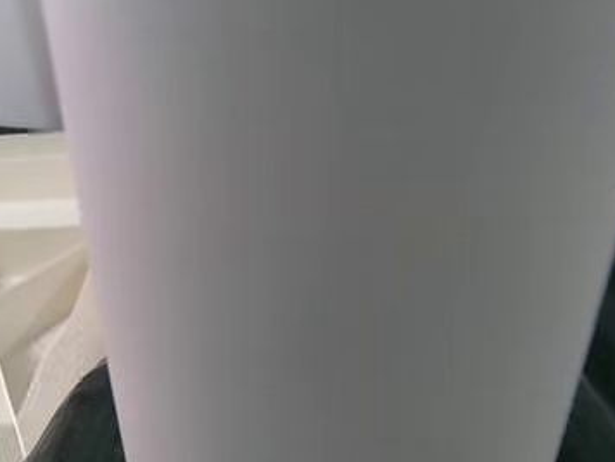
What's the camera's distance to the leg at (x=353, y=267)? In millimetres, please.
50 millimetres
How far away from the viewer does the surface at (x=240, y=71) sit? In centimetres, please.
4.5 centimetres
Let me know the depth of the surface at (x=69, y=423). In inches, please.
2.6 inches
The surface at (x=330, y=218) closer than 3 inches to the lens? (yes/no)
Yes
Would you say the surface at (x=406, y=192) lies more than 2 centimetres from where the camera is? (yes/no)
Yes
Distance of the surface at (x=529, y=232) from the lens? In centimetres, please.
5.2 centimetres
